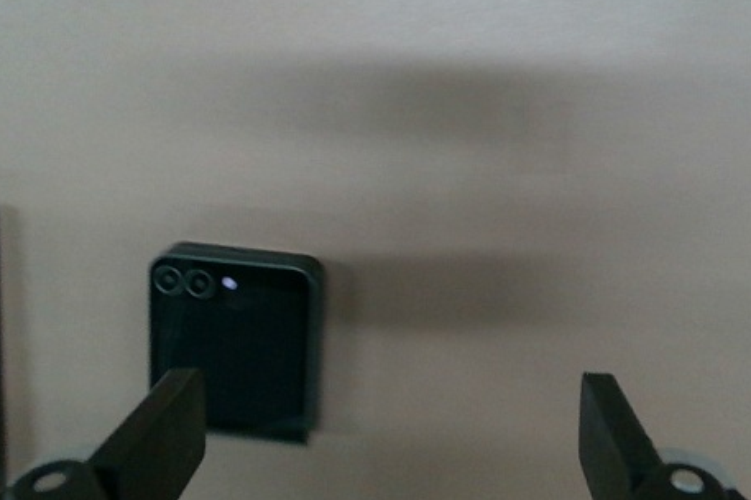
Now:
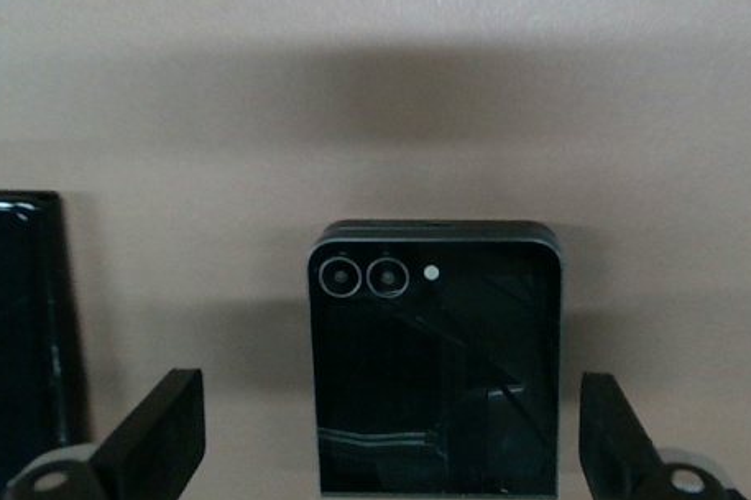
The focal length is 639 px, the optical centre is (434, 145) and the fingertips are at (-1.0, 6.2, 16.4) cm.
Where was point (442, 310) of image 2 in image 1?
[230, 308]
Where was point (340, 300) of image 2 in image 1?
[167, 295]
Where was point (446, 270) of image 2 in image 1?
[239, 282]
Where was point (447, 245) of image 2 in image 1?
[235, 266]
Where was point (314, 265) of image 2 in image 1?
[153, 269]
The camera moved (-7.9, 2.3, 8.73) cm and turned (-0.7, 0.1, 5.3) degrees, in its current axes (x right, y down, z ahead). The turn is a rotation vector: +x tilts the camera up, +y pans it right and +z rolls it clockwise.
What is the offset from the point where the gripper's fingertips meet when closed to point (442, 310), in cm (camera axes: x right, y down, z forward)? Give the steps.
Match in image 1: (230, 308)
Lens distortion: small
With the camera's turn undone = (230, 308) rotated by (0.7, -0.1, -5.3) degrees = (245, 318)
Parallax in x = 245 - 442 = -197 px
Pixels from centre = 245 - 434 = -189 px
Depth = (focal length * move right - pixels from centre * move ahead) / parallax = (639 * (-7.9) - (-189) * 8.73) / (-197) = (-5048.1 - (-1649.97)) / (-197) = -3398.13 / (-197) = 17.2 cm
Right of the camera = (x - centre x) * depth / focal length = (442 - 434) * 17.2 / 639 = 0.2 cm
Down from the camera = (y - centre y) * depth / focal length = (310 - 145) * 17.2 / 639 = 4.4 cm
From the fingertips = (right, down, depth) - fingertips = (0.2, 4.4, 17.2) - (-1.0, 6.2, 16.4) = (1.2, -1.8, 0.8) cm
Between the fingers? maybe
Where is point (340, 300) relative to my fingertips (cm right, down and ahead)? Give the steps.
Match in image 1: (167, 295)
Lens distortion: small
With the camera's turn undone = (167, 295) rotated by (0.7, -0.1, -5.3) degrees = (181, 311)
Parallax in x = 181 - 340 = -159 px
Pixels from centre = 181 - 434 = -253 px
Depth = (focal length * move right - pixels from centre * move ahead) / parallax = (639 * (-7.9) - (-253) * 8.73) / (-159) = (-5048.1 - (-2208.69)) / (-159) = -2839.41 / (-159) = 17.9 cm
Right of the camera = (x - centre x) * depth / focal length = (340 - 434) * 17.9 / 639 = -2.6 cm
Down from the camera = (y - centre y) * depth / focal length = (300 - 145) * 17.9 / 639 = 4.3 cm
From the fingertips = (right, down, depth) - fingertips = (-2.6, 4.3, 17.9) - (-1.0, 6.2, 16.4) = (-1.6, -1.9, 1.5) cm
Between the fingers? no
